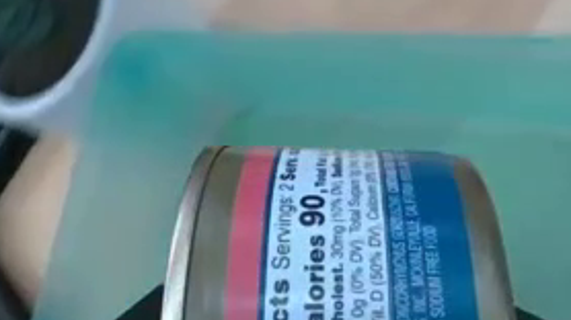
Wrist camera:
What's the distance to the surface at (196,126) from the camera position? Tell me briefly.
Depth: 12.6 inches.

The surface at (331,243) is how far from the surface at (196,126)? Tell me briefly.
Somewhere around 9.4 inches.

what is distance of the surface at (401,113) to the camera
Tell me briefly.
About 10.9 inches from the camera.

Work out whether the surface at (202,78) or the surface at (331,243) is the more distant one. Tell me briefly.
The surface at (202,78), by depth.

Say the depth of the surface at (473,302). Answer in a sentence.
I'd estimate 3.3 inches.

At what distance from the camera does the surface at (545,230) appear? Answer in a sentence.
That's 9.3 inches.

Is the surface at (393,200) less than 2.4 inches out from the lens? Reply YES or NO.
NO

